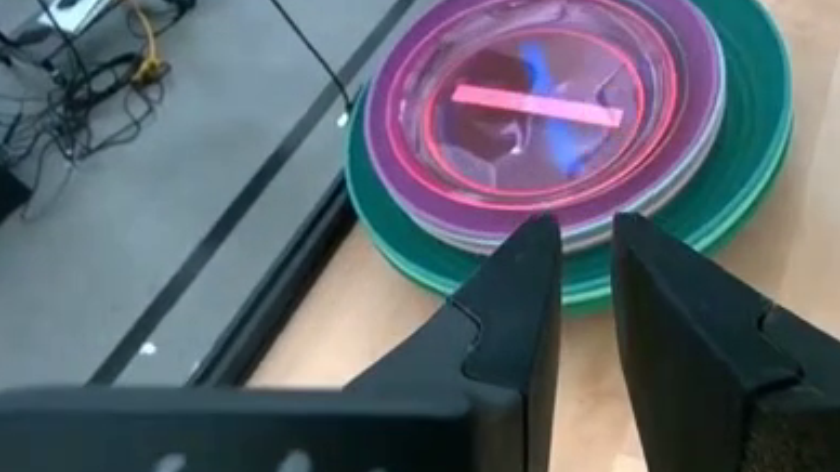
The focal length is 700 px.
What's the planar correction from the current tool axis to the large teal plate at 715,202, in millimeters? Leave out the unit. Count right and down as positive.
80, 87
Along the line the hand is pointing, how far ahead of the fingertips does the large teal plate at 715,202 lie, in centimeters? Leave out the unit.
20.3
